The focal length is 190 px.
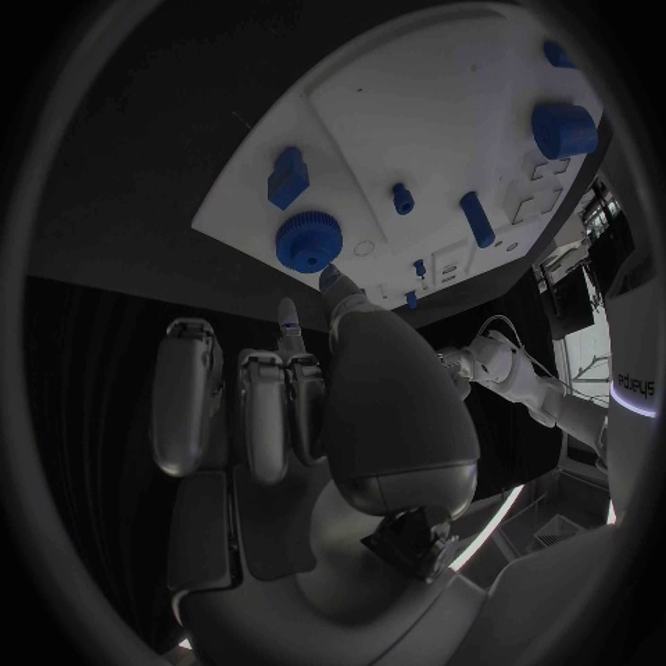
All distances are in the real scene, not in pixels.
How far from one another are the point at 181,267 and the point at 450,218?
0.877 feet

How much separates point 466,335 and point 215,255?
1405mm

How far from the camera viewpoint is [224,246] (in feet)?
0.488

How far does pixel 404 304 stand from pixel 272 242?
322 millimetres

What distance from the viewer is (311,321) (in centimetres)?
38.3

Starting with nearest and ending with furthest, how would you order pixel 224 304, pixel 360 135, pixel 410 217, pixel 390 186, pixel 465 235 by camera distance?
pixel 360 135, pixel 390 186, pixel 410 217, pixel 465 235, pixel 224 304

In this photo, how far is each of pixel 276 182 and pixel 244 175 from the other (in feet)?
0.100

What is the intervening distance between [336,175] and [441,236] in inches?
6.02

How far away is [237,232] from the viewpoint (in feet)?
0.442

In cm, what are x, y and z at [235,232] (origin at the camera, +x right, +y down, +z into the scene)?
(-7.7, -6.7, 13.4)

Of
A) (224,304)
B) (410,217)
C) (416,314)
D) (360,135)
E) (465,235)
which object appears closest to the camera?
(360,135)

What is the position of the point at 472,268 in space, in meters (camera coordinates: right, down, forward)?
(0.254, -0.091, 0.264)

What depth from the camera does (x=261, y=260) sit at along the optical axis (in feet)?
0.573

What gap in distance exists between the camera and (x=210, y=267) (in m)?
0.166

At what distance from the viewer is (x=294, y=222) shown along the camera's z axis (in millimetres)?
133

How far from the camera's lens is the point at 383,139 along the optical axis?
0.079 meters

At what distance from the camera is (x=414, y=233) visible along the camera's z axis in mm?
158

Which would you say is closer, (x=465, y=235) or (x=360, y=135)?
(x=360, y=135)

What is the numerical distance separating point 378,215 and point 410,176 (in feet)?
0.119

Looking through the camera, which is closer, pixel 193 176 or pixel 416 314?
pixel 193 176

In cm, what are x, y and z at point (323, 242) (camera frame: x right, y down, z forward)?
(-0.4, -5.9, 14.6)

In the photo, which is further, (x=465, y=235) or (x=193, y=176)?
(x=465, y=235)

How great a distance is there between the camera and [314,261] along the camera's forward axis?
0.534ft
